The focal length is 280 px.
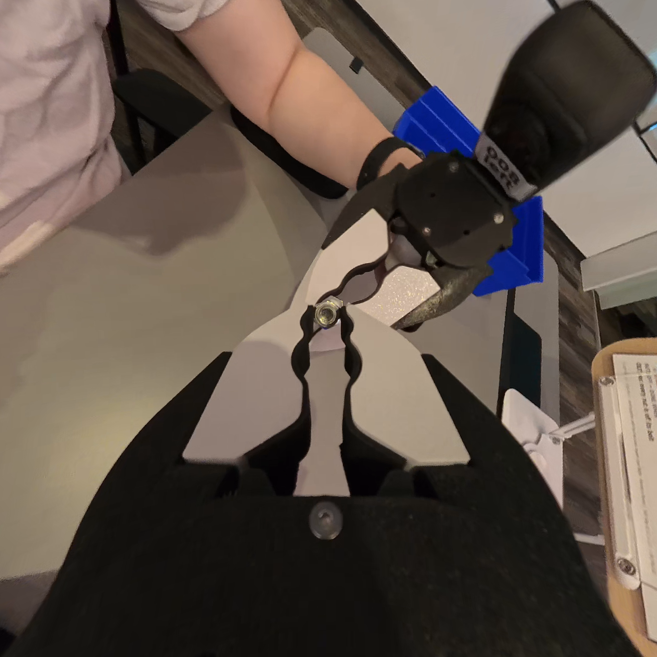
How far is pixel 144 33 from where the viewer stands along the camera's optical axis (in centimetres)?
116.9

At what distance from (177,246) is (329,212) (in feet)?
0.680

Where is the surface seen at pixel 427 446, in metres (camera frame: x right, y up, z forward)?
(0.024, -0.028, 0.066)

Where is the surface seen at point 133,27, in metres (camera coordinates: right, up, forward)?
(-0.815, 1.260, 1.156)

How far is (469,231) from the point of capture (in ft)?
0.535

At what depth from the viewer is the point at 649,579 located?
25.2cm

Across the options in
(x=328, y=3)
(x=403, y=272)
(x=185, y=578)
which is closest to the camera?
(x=185, y=578)

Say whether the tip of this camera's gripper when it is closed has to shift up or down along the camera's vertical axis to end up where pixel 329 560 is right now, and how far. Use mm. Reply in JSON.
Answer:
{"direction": "down", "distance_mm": 47}

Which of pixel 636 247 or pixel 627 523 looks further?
pixel 636 247

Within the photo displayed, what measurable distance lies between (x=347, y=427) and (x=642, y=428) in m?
0.430

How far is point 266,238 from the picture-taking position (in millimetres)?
333

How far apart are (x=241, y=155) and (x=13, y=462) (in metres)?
0.366

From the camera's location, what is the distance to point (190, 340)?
0.866 ft

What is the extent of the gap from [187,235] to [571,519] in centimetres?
243.2

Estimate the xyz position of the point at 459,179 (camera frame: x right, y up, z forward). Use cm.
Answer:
(7.8, 8.9, 16.5)

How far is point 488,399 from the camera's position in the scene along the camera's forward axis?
44.5 cm

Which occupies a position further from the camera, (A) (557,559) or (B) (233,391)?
(B) (233,391)

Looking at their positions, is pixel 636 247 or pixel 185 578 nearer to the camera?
pixel 185 578

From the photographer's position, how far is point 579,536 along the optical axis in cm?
35.1

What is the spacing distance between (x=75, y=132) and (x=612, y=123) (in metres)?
0.365

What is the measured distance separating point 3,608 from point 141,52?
1.728m

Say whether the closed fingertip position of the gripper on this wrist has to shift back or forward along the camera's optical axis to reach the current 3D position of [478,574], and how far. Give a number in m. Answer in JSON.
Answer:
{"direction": "back", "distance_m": 0.100}

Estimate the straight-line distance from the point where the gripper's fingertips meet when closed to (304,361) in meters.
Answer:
0.048

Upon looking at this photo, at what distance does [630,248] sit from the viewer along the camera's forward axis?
257.3 centimetres

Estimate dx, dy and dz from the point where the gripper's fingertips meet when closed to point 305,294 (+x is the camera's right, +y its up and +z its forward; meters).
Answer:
(-0.013, 0.011, 0.027)

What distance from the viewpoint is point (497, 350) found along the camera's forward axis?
19.42 inches

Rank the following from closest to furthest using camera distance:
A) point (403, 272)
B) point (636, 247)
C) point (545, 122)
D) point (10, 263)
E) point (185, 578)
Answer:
point (185, 578) → point (545, 122) → point (403, 272) → point (10, 263) → point (636, 247)
